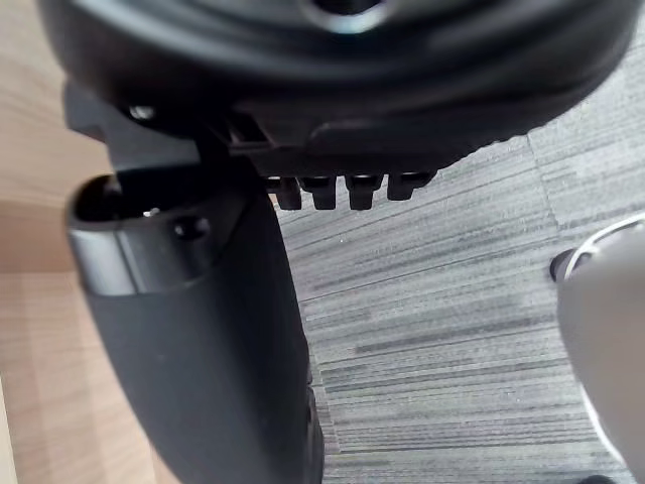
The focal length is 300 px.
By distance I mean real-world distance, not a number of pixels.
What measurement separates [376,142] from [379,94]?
0.015 meters

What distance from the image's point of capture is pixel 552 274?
0.484 metres

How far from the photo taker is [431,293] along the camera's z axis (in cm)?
55.8

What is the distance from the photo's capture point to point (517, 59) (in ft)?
0.141

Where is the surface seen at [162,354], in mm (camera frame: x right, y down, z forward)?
(-29, 19, 54)

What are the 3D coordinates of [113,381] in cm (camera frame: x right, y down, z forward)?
(-49.5, 31.6, 70.0)

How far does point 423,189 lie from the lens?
1.852ft

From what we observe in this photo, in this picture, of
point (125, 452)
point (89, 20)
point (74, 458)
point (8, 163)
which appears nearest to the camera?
point (89, 20)

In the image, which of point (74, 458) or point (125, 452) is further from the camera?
point (125, 452)

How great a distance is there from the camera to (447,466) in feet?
1.782

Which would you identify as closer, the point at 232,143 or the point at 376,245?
the point at 232,143

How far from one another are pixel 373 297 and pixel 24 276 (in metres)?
0.680

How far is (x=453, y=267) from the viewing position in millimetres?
544

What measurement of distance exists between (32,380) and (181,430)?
745 millimetres

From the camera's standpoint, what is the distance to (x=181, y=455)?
6.3 centimetres

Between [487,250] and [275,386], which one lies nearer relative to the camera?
[275,386]

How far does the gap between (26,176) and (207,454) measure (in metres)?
0.408

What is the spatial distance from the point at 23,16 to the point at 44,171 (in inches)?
7.35

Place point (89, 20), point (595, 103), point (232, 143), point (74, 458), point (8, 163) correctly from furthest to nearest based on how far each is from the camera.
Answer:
point (74, 458) > point (595, 103) > point (8, 163) > point (232, 143) > point (89, 20)

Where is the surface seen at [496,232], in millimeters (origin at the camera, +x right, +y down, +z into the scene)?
(287, -22, 517)

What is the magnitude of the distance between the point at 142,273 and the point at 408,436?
65.8 cm

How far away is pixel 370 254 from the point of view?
1.989 feet

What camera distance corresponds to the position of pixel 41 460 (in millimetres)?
528
